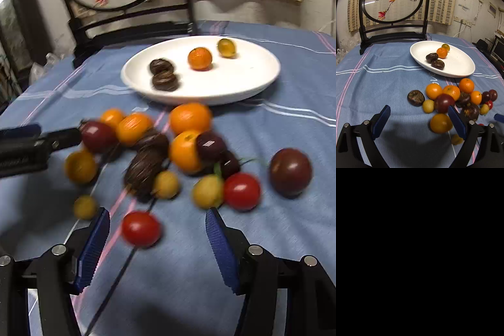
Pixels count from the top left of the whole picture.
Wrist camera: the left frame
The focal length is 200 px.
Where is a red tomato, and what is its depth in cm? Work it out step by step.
Position in the image: (141, 228)
Opposite edges: (120, 229), (163, 229)
Size in pixels = 163 - 120 = 43 px
Physical size ≈ 3.2 cm
Depth = focal length × physical size / size in pixels = 200 × 3.2 / 43 = 14.9 cm
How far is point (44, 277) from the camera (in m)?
0.055
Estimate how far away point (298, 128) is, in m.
0.193
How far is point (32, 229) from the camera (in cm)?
18.0
